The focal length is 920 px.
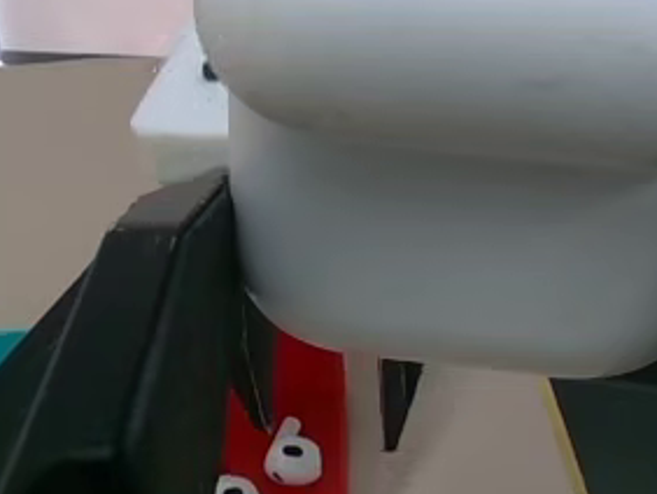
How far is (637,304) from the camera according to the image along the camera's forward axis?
8.8 centimetres

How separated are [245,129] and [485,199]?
0.94 inches

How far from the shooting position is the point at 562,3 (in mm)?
69

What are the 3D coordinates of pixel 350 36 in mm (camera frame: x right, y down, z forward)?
(2, -17, 72)

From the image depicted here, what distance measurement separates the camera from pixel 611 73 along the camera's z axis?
6.9 cm

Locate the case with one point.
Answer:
[509,126]

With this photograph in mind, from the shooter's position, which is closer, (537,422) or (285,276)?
(285,276)

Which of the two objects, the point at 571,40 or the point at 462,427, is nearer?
the point at 571,40

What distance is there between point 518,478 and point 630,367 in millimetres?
215

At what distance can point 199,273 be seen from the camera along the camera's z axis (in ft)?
0.28

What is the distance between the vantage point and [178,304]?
0.247ft

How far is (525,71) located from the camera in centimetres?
7.1

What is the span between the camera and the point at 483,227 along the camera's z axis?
0.284 feet

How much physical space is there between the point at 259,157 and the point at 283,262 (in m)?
0.01

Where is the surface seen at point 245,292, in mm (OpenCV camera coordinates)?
(-9, 5, 102)

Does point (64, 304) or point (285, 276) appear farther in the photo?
point (285, 276)

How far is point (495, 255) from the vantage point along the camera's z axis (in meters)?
0.09
